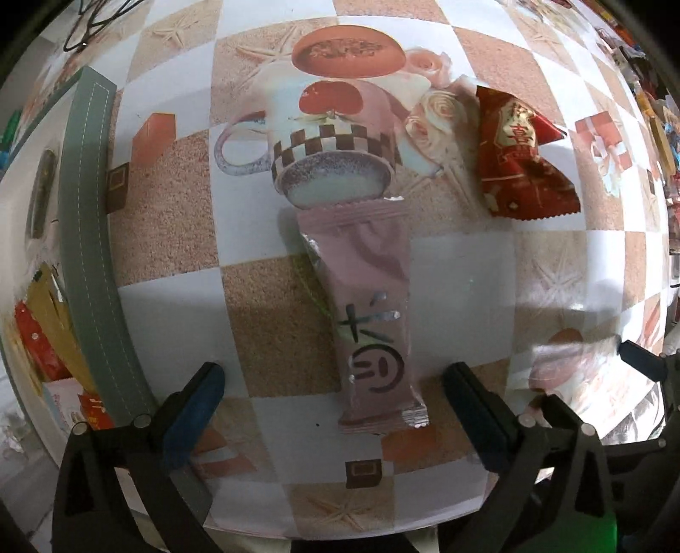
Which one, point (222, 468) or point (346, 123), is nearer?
point (346, 123)

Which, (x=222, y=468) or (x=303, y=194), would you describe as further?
(x=222, y=468)

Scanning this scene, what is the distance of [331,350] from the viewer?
0.10 m

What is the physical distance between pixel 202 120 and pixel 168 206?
4.0cm

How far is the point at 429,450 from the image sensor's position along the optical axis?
11.1 centimetres

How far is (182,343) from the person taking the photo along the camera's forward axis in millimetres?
102

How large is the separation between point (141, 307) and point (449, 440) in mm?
166

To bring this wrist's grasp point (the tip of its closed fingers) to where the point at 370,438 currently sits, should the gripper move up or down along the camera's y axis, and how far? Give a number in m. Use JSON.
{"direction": "down", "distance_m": 0.035}

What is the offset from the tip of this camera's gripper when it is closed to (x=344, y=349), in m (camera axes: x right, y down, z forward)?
(0.004, -0.014, -0.041)

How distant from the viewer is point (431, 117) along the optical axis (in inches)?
3.29

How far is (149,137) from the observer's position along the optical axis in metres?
0.09

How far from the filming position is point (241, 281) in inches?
3.79

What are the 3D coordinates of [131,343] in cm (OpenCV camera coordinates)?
(-10.3, 2.7, 10.2)

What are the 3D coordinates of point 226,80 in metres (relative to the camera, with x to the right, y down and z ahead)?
(-0.048, -0.093, 0.081)

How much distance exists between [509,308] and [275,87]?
0.14m

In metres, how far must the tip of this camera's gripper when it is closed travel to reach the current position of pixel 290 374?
0.03

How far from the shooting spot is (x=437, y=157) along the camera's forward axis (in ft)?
0.28

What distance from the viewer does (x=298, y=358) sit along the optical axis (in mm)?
102

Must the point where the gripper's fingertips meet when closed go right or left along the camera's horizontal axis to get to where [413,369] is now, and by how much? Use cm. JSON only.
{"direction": "right", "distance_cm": 3.3}

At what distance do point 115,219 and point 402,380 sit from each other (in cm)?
15.0

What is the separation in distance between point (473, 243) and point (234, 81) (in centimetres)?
12.3

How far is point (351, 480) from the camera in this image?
11.5 centimetres

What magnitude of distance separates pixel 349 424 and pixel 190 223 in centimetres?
10.4

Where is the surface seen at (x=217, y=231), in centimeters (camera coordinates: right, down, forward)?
(-4.5, -2.3, 9.3)

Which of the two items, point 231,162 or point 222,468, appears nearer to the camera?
point 231,162
